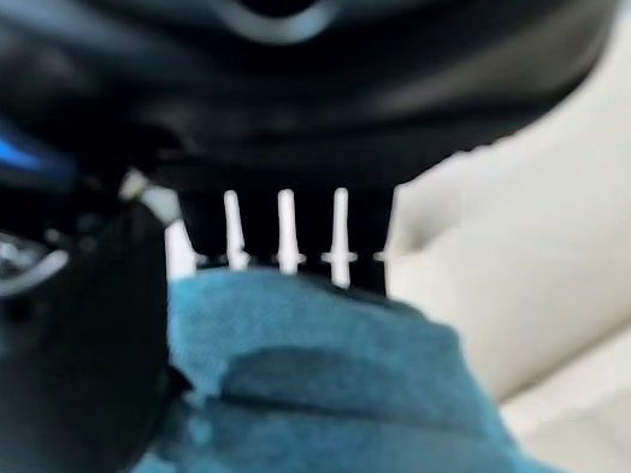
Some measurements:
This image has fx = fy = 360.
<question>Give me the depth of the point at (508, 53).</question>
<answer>I'd estimate 5.1cm.</answer>
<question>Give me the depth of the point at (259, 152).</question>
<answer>I'd estimate 6.3cm.</answer>
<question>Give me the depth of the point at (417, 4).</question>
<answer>I'd estimate 4.5cm.</answer>
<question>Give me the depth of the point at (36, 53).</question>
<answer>I'd estimate 4.6cm.</answer>
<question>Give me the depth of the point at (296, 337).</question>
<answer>I'd estimate 8.2cm.</answer>
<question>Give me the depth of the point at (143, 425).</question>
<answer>I'd estimate 6.5cm.</answer>
